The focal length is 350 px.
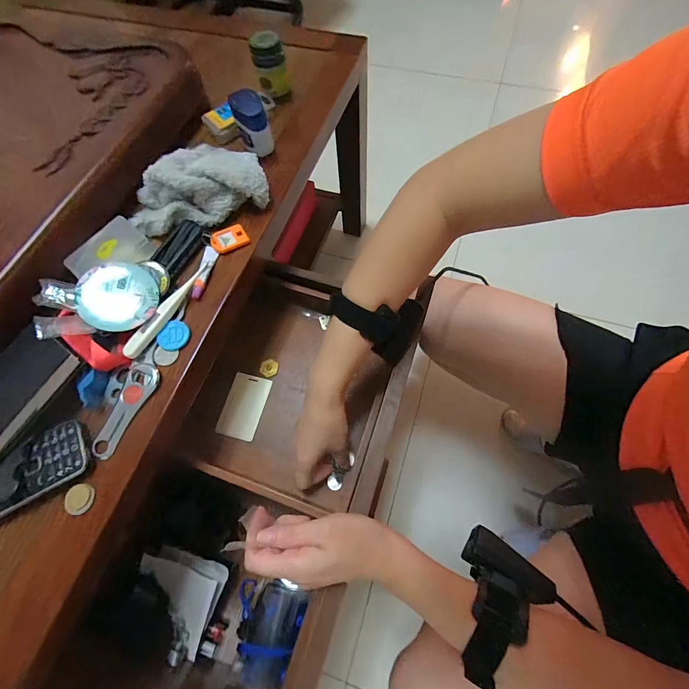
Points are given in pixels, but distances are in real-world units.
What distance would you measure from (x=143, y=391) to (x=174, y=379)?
0.028 meters

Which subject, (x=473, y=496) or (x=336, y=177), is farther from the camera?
(x=336, y=177)

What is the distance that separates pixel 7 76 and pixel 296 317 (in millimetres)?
516

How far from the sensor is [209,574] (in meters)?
0.470

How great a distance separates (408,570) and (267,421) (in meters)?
0.262

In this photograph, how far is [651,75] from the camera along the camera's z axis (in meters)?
0.171

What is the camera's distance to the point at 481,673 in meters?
0.247

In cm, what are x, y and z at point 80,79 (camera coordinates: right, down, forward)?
(-35.4, -35.5, 46.6)

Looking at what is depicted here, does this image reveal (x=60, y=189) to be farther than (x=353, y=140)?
No

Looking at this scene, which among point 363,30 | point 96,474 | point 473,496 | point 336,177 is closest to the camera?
point 96,474

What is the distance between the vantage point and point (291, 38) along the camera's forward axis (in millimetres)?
557

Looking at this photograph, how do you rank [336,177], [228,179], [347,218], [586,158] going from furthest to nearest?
1. [347,218]
2. [336,177]
3. [228,179]
4. [586,158]

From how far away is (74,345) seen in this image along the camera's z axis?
0.327 meters

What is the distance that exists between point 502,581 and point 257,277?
42.6 centimetres

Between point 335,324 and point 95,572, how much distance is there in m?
0.430

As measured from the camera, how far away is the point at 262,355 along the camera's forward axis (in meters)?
0.499

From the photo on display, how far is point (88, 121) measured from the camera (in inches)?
16.44

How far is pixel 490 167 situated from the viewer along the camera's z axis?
0.832 feet

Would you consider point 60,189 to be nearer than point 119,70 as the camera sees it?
Yes

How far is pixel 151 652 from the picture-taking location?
17.12 inches

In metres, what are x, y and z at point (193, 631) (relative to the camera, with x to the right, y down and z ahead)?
(-0.200, 0.381, 0.462)

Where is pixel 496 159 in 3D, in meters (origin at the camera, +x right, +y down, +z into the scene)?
(0.110, -0.134, 0.251)

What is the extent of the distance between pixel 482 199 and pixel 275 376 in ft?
1.131
